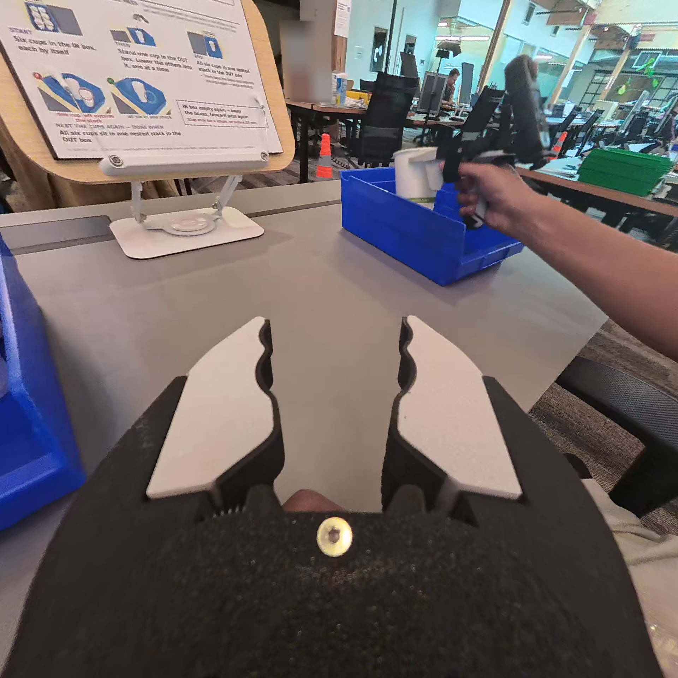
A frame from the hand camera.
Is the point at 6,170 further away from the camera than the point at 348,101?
No
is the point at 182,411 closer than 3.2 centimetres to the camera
No
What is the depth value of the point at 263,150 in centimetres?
43.7 centimetres
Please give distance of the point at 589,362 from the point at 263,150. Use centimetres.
57.0 centimetres
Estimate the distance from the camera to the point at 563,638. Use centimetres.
3.9 centimetres
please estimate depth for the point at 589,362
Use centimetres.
40.2 centimetres
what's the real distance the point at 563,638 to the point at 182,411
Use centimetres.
8.6 centimetres
